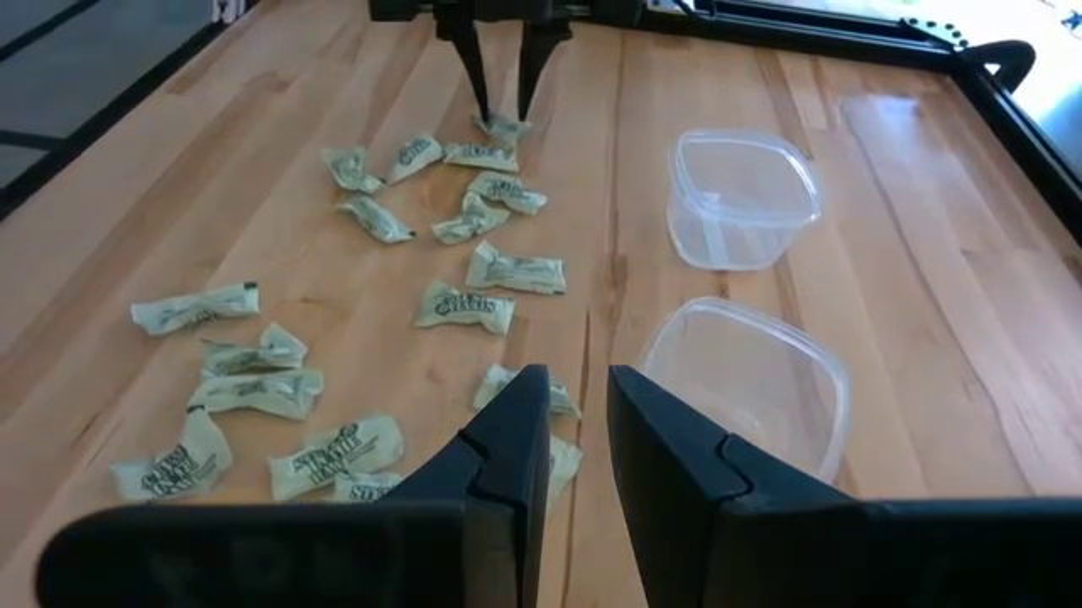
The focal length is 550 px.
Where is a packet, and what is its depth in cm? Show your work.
Pixel: (516, 272)
Edges: (470, 263), (563, 276)
Span in the image = sqrt((563 - 470)**2 + (276 - 263)**2) = 94 px
True span ~ 5.7 cm
Depth = focal length * true span / span in the image = 550 * 5.7 / 94 = 33.4 cm
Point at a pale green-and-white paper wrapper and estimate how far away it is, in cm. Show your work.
Pixel: (359, 448)
Edges: (272, 476), (400, 434)
Span in the image = sqrt((400 - 272)**2 + (476 - 434)**2) = 135 px
True span ~ 5.8 cm
Depth = focal length * true span / span in the image = 550 * 5.8 / 135 = 23.6 cm
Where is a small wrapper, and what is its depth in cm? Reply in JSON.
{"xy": [186, 311], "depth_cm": 29.3}
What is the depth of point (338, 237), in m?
0.348
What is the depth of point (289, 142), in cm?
40.6
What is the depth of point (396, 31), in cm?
53.8
